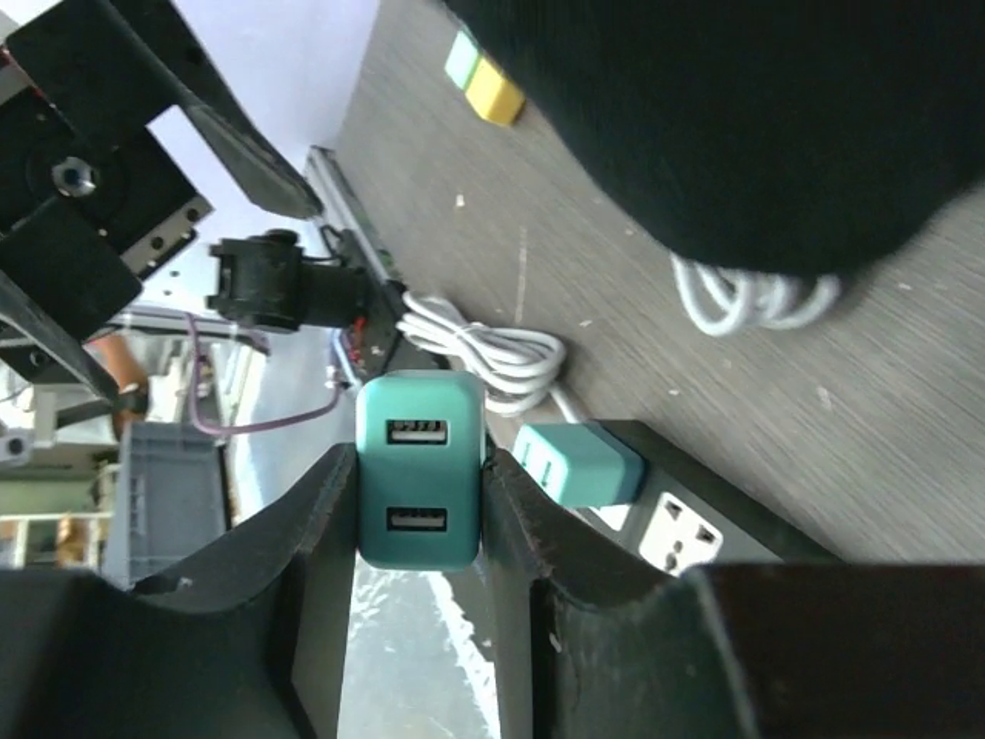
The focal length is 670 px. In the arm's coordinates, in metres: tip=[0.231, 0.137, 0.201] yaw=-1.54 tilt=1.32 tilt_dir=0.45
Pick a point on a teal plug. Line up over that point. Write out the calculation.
Teal plug: at (419, 422)
Where the gripper would land: (861, 481)
Gap right in the picture ~ 0.015 m (measured parallel to the ground, though from here the point appears left of the landing spot)
Gap up in the picture ~ 0.006 m
Picture right, in the arm's axes = (cos(yaw), sin(yaw)) = (cos(-1.54), sin(-1.54)) = (0.031, -1.000)
Picture up, in the arm's axes = (-sin(yaw), cos(yaw)) = (1.000, 0.031)
Move = gap right * picture right + gap up * picture up = 0.015 * (0.031, -1.000) + 0.006 * (1.000, 0.031) = (0.006, -0.015) m
Target = tip + move = (0.231, 0.137) + (0.006, -0.015) = (0.237, 0.122) m
Length of the move = sqrt(0.006**2 + (-0.015)**2) = 0.016 m
Lined up already (within 0.02 m)? 0.016 < 0.02, so yes
